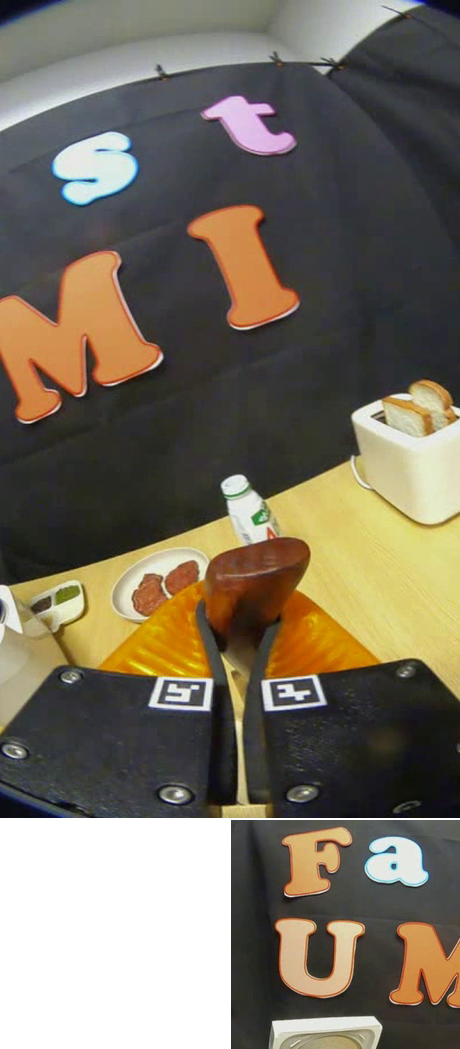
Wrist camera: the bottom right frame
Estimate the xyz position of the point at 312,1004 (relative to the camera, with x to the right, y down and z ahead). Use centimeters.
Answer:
(-11.2, 27.9, 81.1)

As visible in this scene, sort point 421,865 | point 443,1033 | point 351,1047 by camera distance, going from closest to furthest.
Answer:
point 351,1047
point 443,1033
point 421,865

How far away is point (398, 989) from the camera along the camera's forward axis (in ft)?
2.501

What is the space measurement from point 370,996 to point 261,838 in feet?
2.792

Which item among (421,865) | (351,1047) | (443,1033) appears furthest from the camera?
(421,865)

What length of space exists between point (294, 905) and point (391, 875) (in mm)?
380

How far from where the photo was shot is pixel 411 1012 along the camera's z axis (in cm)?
74.3

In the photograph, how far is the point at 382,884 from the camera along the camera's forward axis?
83.9 cm

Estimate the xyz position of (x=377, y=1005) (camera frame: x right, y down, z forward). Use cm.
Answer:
(11.3, 26.2, 76.6)

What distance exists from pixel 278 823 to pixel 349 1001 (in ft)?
2.891

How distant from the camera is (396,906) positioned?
2.685ft

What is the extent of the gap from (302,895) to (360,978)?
39.8 centimetres

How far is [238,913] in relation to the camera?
905 mm

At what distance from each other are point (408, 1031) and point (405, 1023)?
1.52 inches

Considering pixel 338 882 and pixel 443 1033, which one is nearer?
pixel 443 1033

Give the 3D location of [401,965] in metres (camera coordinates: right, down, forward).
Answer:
(0.189, 0.113, 0.780)

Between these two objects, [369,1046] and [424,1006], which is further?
[424,1006]

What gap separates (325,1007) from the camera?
80.0cm

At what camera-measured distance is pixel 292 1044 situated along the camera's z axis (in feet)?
1.245

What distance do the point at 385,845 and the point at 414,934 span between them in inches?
15.32

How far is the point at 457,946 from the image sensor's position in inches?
29.79

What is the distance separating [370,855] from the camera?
0.860 meters
